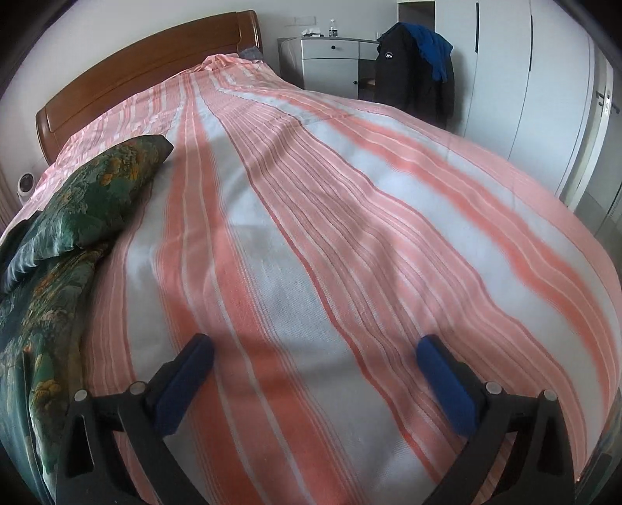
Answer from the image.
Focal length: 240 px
Operator: Estimate the true distance between the spot at pixel [114, 213] and the spot at pixel [209, 334]. Reply in plain English.
Robot: The spot at pixel [114, 213] and the spot at pixel [209, 334] sit about 15.3 cm from each other.
Operator: Report the point-to-point distance between the spot at pixel [336, 92] and the spot at pixel [210, 374]. Reply in plain English.
Robot: The distance of the spot at pixel [336, 92] from the spot at pixel [210, 374] is about 189.8 cm.
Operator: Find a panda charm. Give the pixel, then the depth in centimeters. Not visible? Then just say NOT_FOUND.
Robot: NOT_FOUND
Operator: I'm wondering how far the spot at pixel [295, 260] is from the white cabinet near [331, 65]. Reply in plain English. Not visible? Then just say NOT_FOUND.
Robot: The spot at pixel [295, 260] lies at a distance from the white cabinet near [331, 65] of about 180.6 cm.
Operator: Is the spot at pixel [290, 173] or is the black jacket the farther one from the camera? Reply in plain English. Not visible? Then just say NOT_FOUND.
Robot: As for the spot at pixel [290, 173] and the black jacket, the farther away is the black jacket.
